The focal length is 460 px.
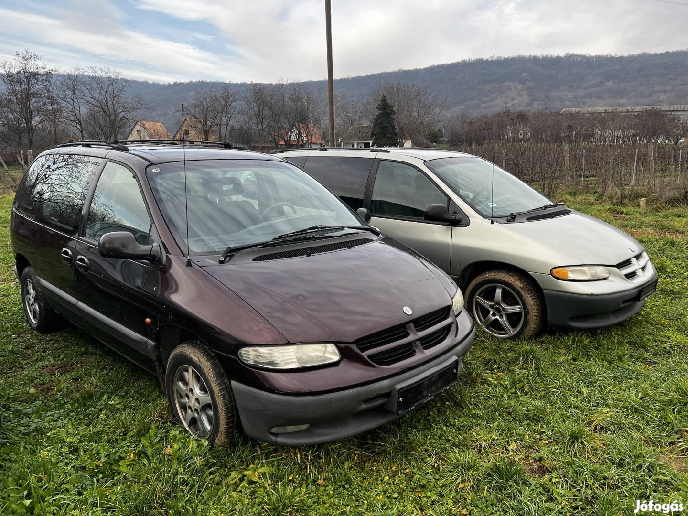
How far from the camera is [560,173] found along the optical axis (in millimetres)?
16125

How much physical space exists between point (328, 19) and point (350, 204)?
1465 centimetres

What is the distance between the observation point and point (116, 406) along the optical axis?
309 cm

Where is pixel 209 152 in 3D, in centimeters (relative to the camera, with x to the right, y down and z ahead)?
(-108, -85, 371)

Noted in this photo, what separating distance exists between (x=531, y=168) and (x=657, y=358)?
13.0 m

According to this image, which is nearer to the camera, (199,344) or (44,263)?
(199,344)

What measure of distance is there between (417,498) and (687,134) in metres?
36.7

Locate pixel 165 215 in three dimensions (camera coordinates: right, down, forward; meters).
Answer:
(-1.15, -0.27, 2.95)

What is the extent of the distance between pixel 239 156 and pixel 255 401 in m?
2.20

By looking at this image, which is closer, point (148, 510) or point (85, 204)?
point (148, 510)

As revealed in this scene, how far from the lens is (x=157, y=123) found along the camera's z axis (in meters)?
54.9

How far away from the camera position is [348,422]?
238 cm

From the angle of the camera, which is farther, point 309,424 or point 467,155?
point 467,155

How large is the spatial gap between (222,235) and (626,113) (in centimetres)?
5238

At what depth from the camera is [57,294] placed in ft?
12.6

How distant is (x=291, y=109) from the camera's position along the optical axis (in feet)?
218

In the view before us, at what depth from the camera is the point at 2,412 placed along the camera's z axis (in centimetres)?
299

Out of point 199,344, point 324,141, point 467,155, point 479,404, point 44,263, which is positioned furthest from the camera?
point 324,141

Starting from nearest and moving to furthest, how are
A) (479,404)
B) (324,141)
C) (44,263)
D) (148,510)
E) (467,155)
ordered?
(148,510)
(479,404)
(44,263)
(467,155)
(324,141)

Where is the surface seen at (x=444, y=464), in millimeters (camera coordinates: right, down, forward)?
(558, 1153, 2572)

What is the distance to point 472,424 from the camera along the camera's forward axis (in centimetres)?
295

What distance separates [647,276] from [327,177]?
3503mm

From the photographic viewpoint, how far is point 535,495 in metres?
2.35
